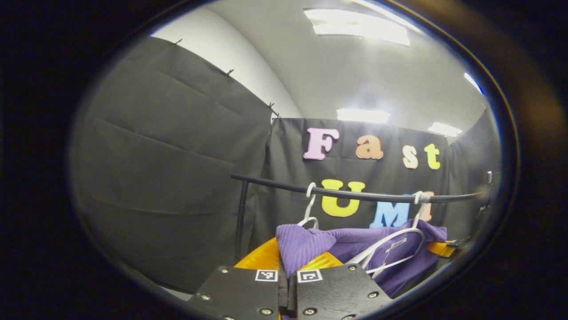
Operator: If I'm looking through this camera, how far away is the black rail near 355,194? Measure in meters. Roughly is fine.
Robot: It's about 0.27m away.
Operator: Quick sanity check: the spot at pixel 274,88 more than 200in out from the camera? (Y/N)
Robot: N
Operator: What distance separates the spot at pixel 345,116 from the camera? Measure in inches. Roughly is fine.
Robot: Approximately 107in.
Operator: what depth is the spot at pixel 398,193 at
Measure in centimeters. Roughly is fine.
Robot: Somewhere near 76cm.
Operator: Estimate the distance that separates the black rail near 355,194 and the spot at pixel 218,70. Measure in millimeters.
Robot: approx 1138mm
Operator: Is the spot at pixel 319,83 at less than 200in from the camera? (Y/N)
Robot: Y
